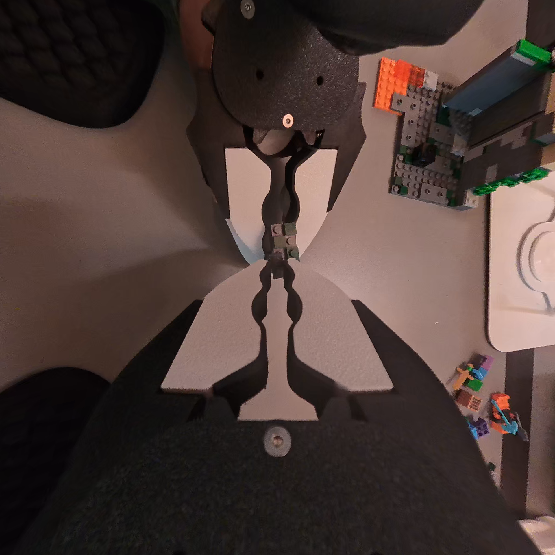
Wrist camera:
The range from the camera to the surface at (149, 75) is 7.3 inches.
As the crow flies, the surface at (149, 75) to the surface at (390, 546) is 10.9 inches.
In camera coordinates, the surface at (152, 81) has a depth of 7.5 inches.
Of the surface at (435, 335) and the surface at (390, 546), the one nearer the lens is the surface at (390, 546).
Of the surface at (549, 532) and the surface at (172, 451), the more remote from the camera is the surface at (549, 532).
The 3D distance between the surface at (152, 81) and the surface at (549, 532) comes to 26.6 inches.
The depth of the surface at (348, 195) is 9.2 inches.
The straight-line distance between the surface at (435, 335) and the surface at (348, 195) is 7.3 inches.
